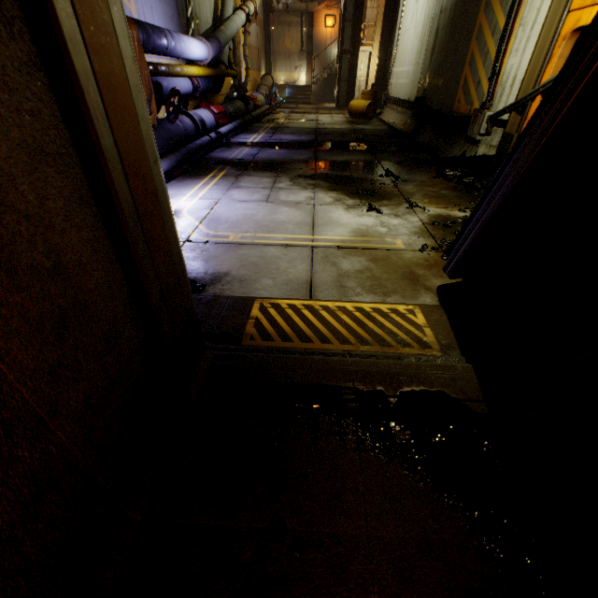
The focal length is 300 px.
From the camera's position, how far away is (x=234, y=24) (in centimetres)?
1148

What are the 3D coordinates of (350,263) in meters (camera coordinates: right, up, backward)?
(0.55, 0.38, -3.19)

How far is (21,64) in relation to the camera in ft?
2.33

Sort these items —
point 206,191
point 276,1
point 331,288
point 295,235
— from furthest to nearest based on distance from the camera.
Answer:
point 276,1 → point 206,191 → point 295,235 → point 331,288

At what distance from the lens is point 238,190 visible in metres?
5.19

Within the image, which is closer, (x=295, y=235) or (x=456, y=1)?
(x=295, y=235)

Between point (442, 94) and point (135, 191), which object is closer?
point (135, 191)

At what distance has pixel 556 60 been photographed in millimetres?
4676

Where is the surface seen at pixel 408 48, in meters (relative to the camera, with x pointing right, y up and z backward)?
(4.54, 10.37, -12.36)

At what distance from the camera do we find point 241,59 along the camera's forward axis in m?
17.4

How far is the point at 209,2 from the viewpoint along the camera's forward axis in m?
12.0

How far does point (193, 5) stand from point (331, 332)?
14.0 meters

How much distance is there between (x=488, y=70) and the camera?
21.3 feet

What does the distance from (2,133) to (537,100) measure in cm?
704

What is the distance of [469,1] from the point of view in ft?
24.4

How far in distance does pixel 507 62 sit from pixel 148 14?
28.4ft

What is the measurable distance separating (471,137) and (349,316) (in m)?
6.81

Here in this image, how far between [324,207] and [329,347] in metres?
3.00

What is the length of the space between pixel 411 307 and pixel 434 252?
3.98 ft

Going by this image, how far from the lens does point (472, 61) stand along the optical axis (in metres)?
7.18

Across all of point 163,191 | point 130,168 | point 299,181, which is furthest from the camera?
point 299,181

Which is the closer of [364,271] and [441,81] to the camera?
[364,271]

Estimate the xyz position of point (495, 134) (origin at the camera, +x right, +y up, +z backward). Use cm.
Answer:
(421, 353, -639)
